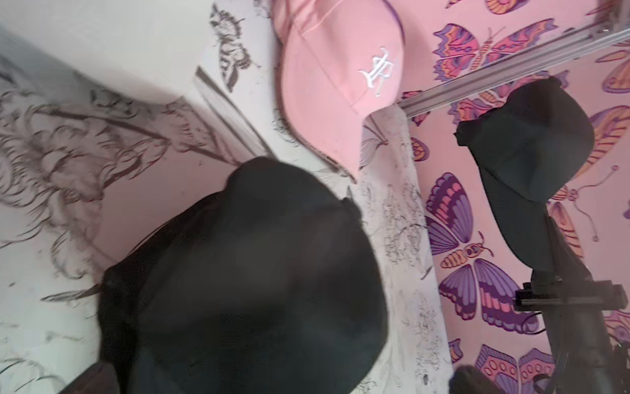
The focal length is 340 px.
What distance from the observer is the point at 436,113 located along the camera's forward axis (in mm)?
843

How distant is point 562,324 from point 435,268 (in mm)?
358

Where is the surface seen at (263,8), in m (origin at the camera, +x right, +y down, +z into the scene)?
(-0.060, -0.199, 0.379)

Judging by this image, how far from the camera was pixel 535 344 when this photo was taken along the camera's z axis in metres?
0.673

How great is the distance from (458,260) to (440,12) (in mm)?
460

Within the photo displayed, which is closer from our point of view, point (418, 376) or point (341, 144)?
point (341, 144)

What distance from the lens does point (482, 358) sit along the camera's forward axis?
0.712 meters

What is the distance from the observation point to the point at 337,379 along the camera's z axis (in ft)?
0.569

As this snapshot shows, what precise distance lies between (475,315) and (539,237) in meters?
0.348

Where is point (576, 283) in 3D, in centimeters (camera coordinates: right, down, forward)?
(29.0, 9.0, 41.6)

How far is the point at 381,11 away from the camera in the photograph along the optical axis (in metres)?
0.378

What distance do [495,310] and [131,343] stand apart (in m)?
0.719

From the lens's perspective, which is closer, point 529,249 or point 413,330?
point 529,249

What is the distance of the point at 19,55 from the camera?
167 millimetres

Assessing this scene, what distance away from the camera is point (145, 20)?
0.210m

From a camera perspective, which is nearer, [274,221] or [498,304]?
[274,221]

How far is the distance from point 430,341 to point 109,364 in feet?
1.997

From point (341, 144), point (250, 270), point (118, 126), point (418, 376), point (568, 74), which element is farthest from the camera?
point (568, 74)

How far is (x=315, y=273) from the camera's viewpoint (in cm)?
16.3

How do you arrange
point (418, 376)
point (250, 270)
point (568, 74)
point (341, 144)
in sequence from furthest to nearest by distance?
point (568, 74)
point (418, 376)
point (341, 144)
point (250, 270)

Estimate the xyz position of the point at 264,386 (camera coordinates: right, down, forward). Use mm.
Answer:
(-25, 84, 163)

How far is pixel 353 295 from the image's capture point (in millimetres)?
178

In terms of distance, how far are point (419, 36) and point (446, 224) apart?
1.228 ft
